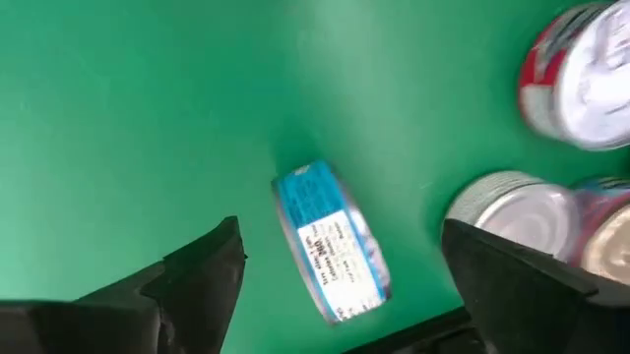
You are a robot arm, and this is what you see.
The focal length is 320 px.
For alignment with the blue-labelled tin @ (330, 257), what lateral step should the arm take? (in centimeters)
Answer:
left 0.6
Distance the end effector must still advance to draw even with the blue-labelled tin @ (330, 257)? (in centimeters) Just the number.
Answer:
2.3
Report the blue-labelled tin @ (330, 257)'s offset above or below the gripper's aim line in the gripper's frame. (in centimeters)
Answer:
down 2.6
